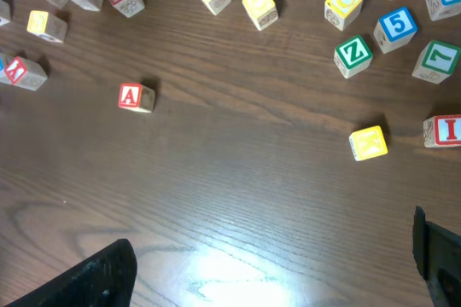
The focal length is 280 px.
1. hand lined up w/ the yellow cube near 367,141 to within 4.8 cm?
No.
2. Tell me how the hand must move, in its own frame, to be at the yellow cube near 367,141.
Right: 10.5 cm, then down: 3.8 cm, then forward: 19.4 cm.
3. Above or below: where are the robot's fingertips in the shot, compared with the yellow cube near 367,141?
Below.
